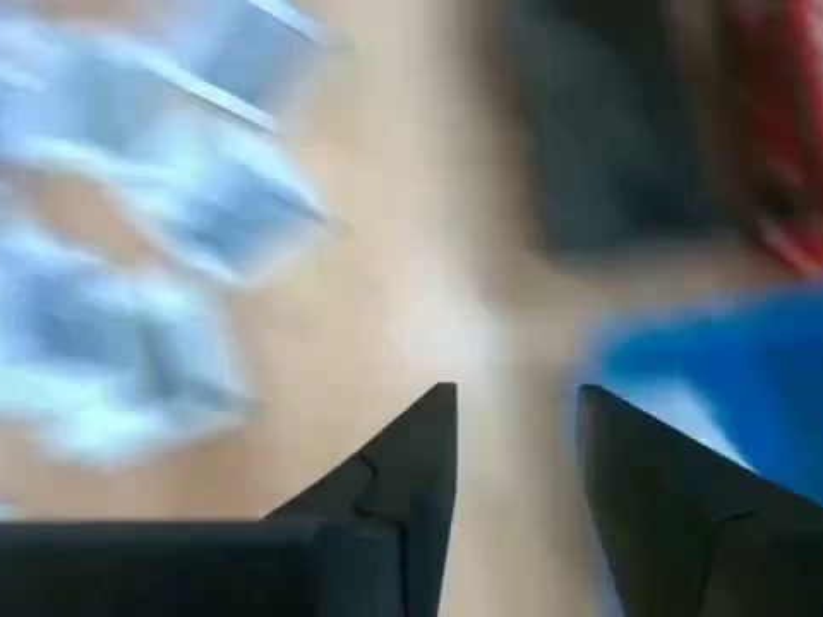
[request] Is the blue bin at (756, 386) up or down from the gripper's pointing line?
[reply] down
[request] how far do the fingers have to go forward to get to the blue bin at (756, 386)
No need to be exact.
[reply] 10 centimetres
